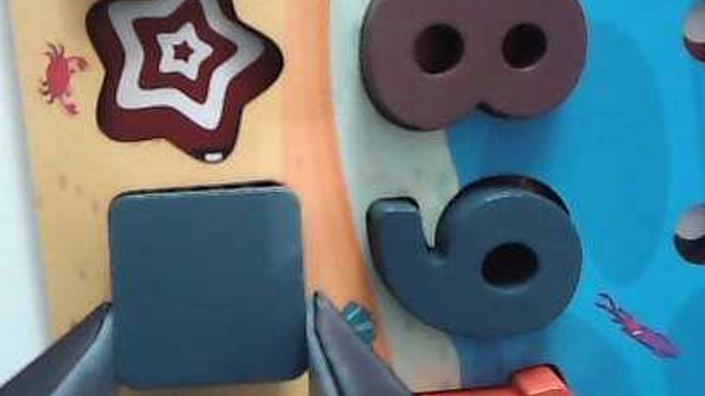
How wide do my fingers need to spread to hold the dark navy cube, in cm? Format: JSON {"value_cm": 3}
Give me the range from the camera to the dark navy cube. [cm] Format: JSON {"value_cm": 12}
